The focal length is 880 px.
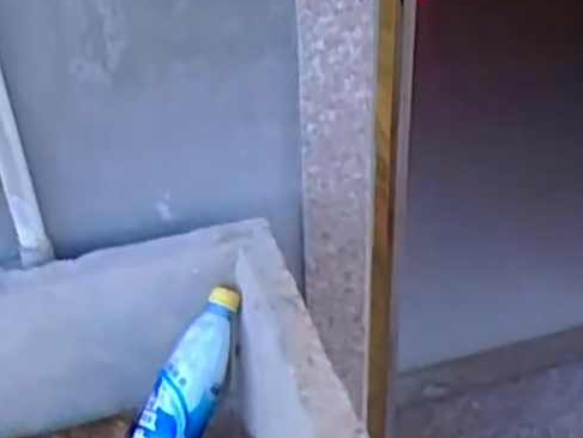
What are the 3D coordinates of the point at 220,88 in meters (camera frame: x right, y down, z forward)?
(-0.069, -0.127, 0.868)

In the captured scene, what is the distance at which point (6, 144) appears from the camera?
825mm

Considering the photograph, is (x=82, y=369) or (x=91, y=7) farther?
(x=82, y=369)

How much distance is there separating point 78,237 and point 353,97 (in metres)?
0.31

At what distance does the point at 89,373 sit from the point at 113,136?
0.24 m

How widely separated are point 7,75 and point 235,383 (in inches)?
15.36

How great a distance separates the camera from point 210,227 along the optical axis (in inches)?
35.89

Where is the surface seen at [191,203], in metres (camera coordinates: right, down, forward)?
(-0.103, -0.016, 0.928)

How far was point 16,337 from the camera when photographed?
2.804ft

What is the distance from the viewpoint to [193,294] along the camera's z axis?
888 mm

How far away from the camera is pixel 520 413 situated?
153.2 cm

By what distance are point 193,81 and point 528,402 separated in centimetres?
98.2

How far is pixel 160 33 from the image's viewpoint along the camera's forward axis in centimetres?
82.1

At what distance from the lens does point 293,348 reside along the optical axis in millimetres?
766

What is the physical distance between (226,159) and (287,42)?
5.31 inches

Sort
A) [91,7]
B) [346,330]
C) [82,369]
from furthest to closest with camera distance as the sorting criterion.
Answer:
[346,330], [82,369], [91,7]

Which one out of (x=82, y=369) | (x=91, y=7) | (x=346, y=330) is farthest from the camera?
(x=346, y=330)

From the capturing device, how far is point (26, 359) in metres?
0.87

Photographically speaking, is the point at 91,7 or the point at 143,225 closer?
the point at 91,7

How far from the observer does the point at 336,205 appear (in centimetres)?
100.3

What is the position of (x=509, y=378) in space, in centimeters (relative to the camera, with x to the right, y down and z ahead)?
(40.0, 29.4, 160.3)

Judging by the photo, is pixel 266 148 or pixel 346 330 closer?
pixel 266 148

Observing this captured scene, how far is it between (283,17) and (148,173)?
0.20 metres
